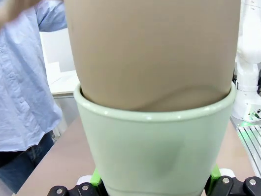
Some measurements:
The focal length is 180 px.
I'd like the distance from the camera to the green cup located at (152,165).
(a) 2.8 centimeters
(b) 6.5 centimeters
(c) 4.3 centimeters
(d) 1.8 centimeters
b
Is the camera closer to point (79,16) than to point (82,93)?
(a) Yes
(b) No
a
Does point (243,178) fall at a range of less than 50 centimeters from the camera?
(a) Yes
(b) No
a
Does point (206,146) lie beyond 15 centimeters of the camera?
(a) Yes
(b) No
b
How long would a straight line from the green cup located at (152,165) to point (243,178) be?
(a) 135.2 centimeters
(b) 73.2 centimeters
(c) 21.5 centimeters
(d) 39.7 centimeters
d
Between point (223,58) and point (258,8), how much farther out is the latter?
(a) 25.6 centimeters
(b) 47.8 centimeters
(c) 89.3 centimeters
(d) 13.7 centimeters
b
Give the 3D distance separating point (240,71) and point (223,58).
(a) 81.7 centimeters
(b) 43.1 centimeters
a
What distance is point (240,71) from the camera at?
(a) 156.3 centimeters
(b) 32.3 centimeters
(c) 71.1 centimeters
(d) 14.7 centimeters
c
